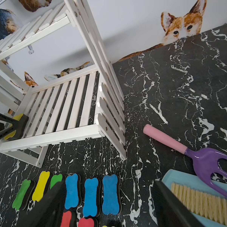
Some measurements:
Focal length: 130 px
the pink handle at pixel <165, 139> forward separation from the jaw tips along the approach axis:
179 mm
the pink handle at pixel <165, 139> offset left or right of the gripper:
right by 125 mm
